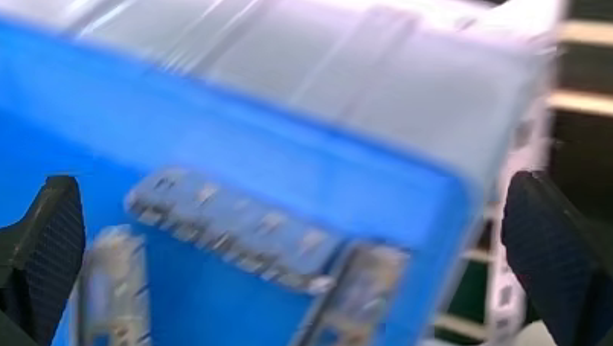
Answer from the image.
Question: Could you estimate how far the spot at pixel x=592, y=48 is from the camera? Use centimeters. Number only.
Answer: 108.0

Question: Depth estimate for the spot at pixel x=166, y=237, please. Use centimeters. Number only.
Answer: 37.6

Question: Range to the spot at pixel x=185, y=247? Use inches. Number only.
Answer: 14.6

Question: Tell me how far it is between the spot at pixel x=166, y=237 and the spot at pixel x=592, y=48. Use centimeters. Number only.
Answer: 91.1

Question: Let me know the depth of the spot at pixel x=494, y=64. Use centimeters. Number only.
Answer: 56.0

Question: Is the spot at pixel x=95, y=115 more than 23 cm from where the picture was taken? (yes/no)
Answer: yes

